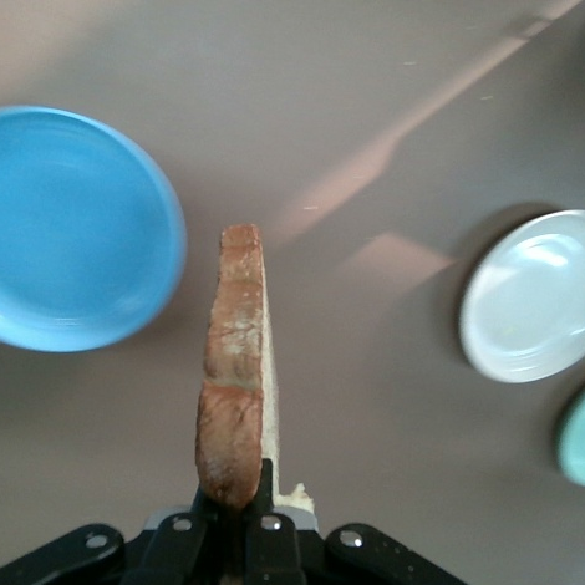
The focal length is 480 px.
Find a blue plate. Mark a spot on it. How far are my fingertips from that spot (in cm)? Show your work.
Where the fingertips would meet: pixel (237, 486), depth: about 16.4 cm
Blue plate: pixel (46, 233), depth: about 40.0 cm
Forward = object depth - fingertip depth = 40.0 - 16.4 = 23.6 cm
Right of the fingertips: about -17.4 cm
Down from the fingertips: about -12.1 cm
Distance = sqrt(forward^2 + right^2 + down^2) = sqrt(23.6^2 + (-17.4)^2 + (-12.1)^2) = 31.7 cm
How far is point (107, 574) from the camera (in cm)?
10.7
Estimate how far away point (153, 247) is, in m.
0.418
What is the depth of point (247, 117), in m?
0.405
